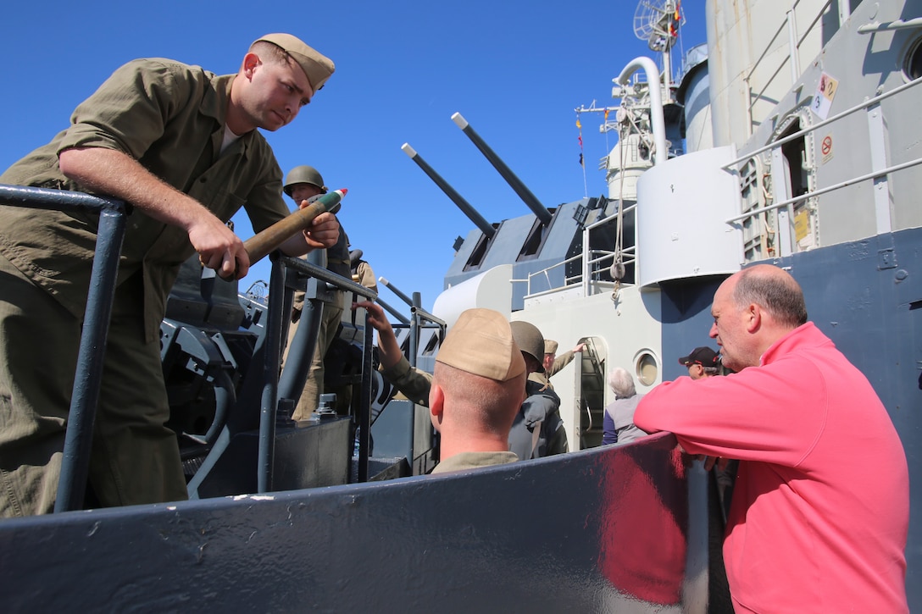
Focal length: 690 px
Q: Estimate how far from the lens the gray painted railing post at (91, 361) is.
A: 1.53 m.
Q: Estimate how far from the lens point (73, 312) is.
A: 1.85 m.
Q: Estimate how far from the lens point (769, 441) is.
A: 1.83 m.
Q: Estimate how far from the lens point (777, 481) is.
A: 1.90 m.
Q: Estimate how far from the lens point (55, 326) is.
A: 1.83 m.
